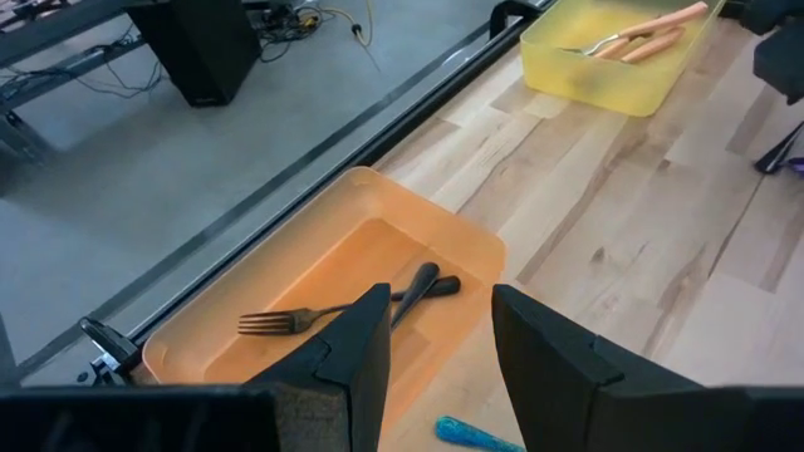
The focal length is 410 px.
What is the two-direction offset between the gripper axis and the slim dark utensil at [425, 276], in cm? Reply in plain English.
Move the gripper 0.8 centimetres to the right and 12.0 centimetres down.
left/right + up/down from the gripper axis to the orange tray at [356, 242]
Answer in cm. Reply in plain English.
The in-plane displacement from the gripper axis to the orange tray at [356, 242] amounts to 6.5 centimetres to the left and 10.8 centimetres down.
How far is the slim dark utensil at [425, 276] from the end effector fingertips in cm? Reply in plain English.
Around 28.3 centimetres, I'd say.
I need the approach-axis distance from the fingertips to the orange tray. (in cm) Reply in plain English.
Close to 31.3 centimetres.
